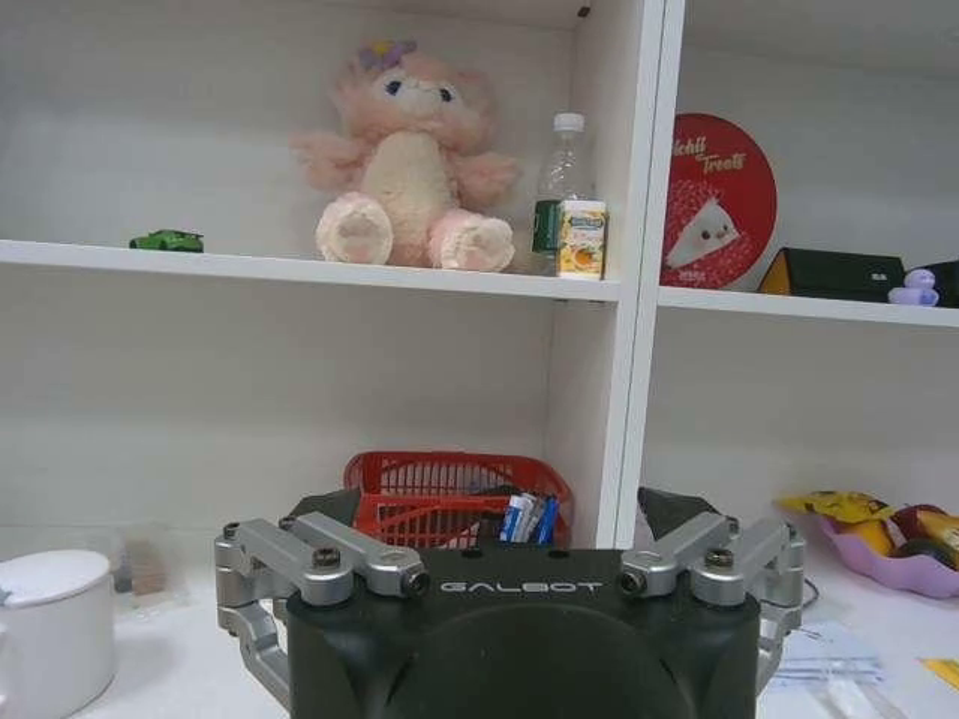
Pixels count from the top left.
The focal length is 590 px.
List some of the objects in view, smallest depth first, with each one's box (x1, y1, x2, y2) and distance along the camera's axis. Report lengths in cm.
- white mug: [0, 550, 115, 719], 41.3 cm
- green toy car: [129, 229, 204, 253], 55.2 cm
- yellow and white carton: [557, 199, 607, 280], 57.6 cm
- red plastic basket: [345, 452, 572, 548], 59.4 cm
- pink teddy bear: [294, 42, 518, 271], 61.8 cm
- clear plastic bottle: [533, 112, 592, 274], 61.8 cm
- purple rubber duck: [889, 268, 940, 307], 63.7 cm
- purple bowl: [817, 517, 959, 599], 67.8 cm
- black box: [760, 247, 905, 303], 71.4 cm
- black box: [926, 261, 959, 307], 72.0 cm
- yellow snack bag: [776, 491, 895, 524], 76.6 cm

